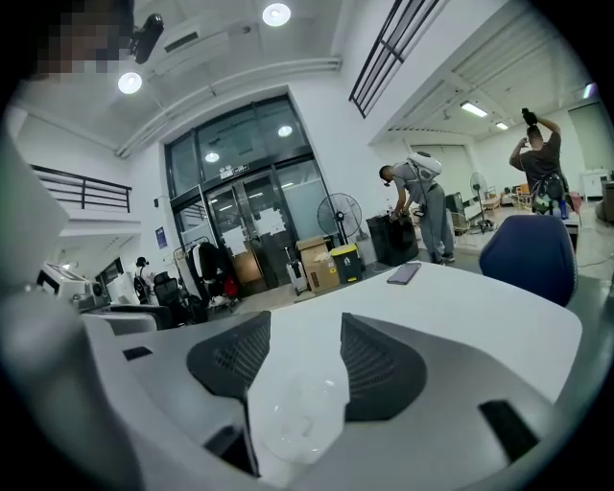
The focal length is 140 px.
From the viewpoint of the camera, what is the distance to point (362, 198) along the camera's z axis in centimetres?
266.5

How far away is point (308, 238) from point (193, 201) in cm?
277.2

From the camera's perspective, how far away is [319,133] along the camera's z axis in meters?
2.558

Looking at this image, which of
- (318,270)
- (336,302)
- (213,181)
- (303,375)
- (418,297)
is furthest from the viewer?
(213,181)

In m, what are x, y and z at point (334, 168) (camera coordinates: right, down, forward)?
(0.556, -1.441, 2.622)

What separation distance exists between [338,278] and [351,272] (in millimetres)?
230

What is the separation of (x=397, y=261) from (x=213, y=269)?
10.502 ft

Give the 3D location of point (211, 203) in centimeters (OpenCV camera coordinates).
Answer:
(-207.3, -83.8, 279.8)

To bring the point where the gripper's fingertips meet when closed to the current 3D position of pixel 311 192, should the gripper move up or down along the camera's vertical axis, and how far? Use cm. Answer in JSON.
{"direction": "up", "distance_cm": 110.5}

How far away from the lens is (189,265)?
2.699 meters

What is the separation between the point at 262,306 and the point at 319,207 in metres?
2.163

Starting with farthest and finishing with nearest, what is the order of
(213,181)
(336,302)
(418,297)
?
(213,181), (336,302), (418,297)

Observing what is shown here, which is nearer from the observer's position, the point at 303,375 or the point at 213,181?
the point at 303,375

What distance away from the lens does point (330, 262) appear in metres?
2.185

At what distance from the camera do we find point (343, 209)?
8.749ft

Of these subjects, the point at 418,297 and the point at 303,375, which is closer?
the point at 303,375

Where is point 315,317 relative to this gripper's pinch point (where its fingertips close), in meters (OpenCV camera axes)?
(0.036, 0.186, 0.317)

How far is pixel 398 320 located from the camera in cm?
28.1

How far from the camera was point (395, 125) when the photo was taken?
2.277 m

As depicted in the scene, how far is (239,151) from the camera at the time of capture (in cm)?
283.1

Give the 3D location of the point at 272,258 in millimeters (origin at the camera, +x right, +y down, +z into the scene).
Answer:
(-693, 349, 2982)

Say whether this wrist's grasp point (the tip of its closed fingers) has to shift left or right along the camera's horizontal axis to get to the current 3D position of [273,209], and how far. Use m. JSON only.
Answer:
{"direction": "left", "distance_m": 0.654}

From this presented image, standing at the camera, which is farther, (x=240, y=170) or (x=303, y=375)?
(x=240, y=170)

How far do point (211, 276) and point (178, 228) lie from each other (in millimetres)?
1649

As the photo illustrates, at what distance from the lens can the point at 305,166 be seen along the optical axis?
2942 millimetres

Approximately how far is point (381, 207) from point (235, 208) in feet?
9.901

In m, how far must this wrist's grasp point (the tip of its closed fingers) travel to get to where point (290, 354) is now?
0.298
